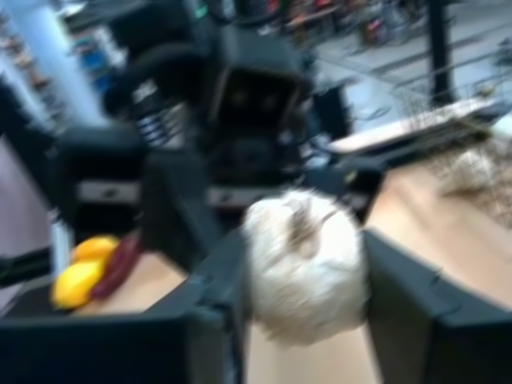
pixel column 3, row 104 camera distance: 48.5 cm.
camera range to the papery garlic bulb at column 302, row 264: 9.0 cm.
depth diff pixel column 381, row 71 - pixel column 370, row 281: 407.6 cm.
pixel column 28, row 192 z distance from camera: 274.5 cm.
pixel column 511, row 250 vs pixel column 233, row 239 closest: Pixel column 233, row 239.
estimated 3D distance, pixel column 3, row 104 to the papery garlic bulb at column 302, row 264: 55.1 cm.
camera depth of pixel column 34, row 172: 52.8 cm.
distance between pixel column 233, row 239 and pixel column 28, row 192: 317.9 cm.
